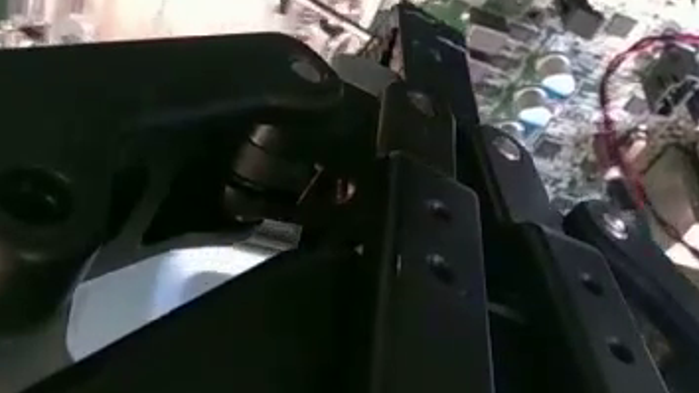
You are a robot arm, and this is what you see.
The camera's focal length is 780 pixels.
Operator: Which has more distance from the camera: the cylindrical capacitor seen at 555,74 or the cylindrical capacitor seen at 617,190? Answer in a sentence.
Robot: The cylindrical capacitor seen at 617,190 is further.
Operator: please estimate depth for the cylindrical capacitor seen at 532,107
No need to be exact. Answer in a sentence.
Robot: The camera is 0.20 m from the cylindrical capacitor seen at 532,107.
